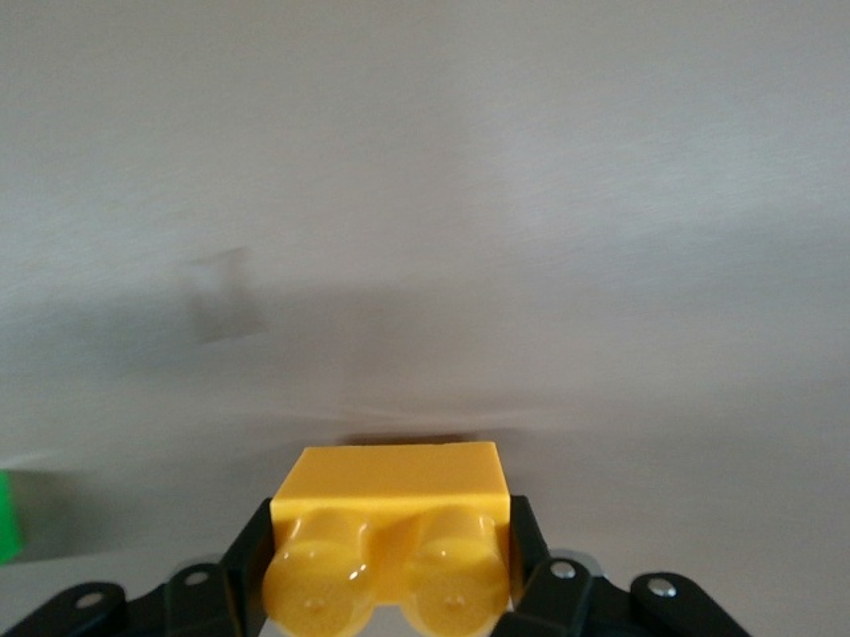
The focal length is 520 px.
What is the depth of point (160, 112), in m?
0.167
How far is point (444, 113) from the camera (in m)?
0.170
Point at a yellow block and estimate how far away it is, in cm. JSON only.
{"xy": [400, 524], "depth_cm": 13.1}
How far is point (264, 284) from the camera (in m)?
0.175
